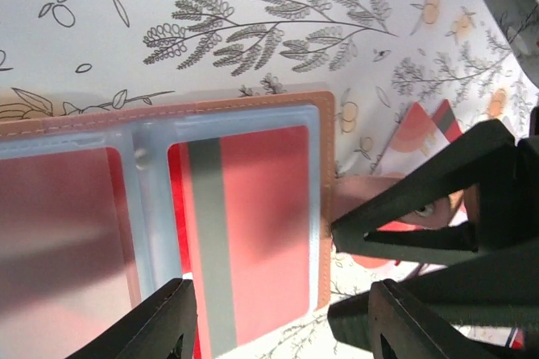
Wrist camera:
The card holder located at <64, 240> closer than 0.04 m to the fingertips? no
